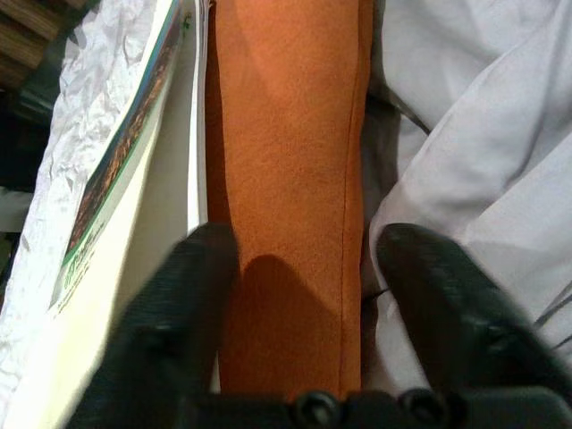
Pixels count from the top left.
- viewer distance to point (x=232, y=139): 14.1 centimetres
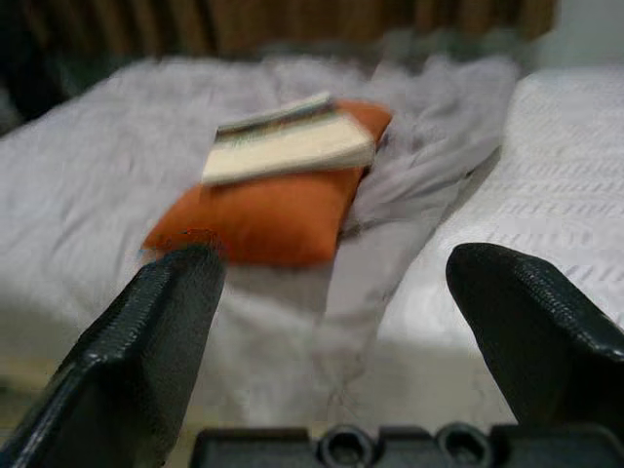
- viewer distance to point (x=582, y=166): 66.4 centimetres
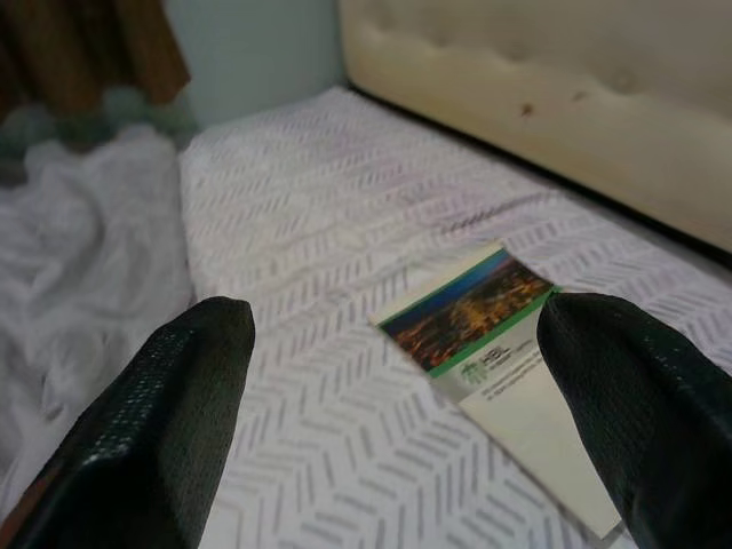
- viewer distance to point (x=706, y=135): 48.1 centimetres
